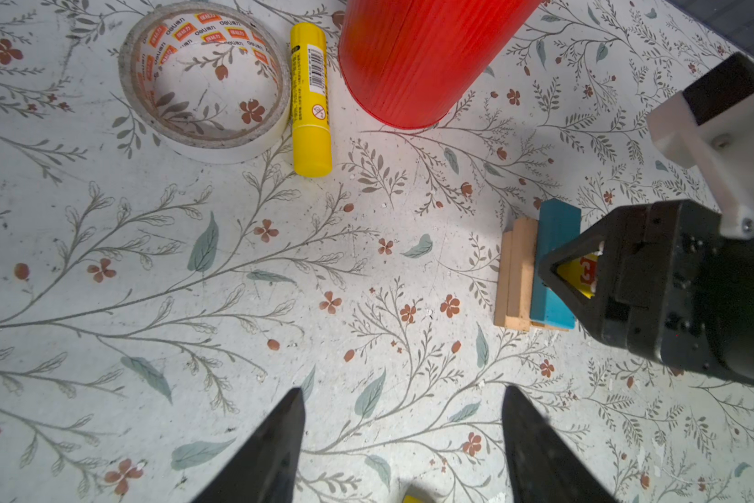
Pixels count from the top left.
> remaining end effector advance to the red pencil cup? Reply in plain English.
That'd be 0.121 m.
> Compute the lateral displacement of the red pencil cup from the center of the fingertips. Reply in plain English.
Around 0.019 m right.
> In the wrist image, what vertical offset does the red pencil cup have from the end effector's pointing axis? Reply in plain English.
0.110 m up relative to the gripper axis.
